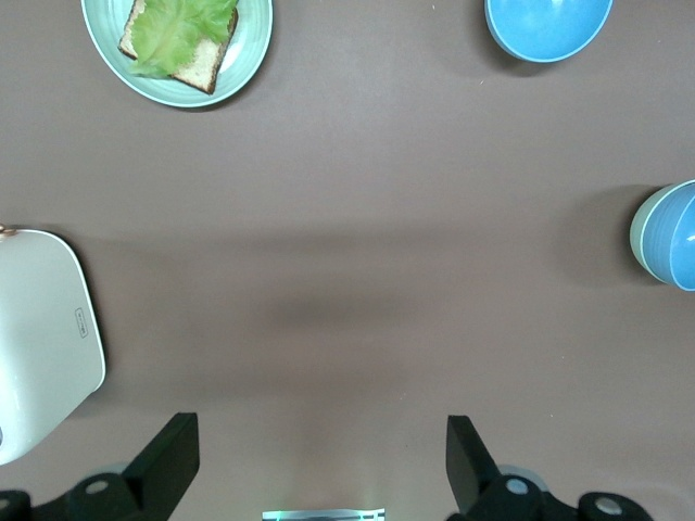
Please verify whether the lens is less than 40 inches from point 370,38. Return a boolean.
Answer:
true
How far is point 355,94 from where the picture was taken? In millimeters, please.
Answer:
496 millimeters
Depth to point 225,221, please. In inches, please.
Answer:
21.0 inches
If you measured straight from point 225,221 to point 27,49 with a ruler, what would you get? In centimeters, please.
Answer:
28.5 centimeters
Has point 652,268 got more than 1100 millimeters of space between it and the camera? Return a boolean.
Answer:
false
